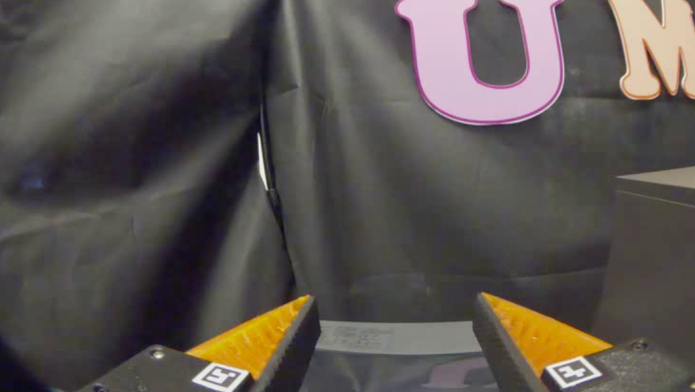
Measured from the camera, point [464, 198] is 54.4 cm away.
Taking depth into account, point [464, 198] and point [591, 118] are 29.9 cm apart.
In this image, the depth of point [453, 117] is roughly 51.7 cm.
Taking depth into account, point [285, 278] and point [382, 123] are 37.6 cm apart.
Seen from the camera, point [311, 188] lies at a depth of 52.9 cm.
The estimated depth of point [630, 22] from the camera is 30.2 cm.
The distance from point [630, 22] to point [311, 188] is 70.4 cm.
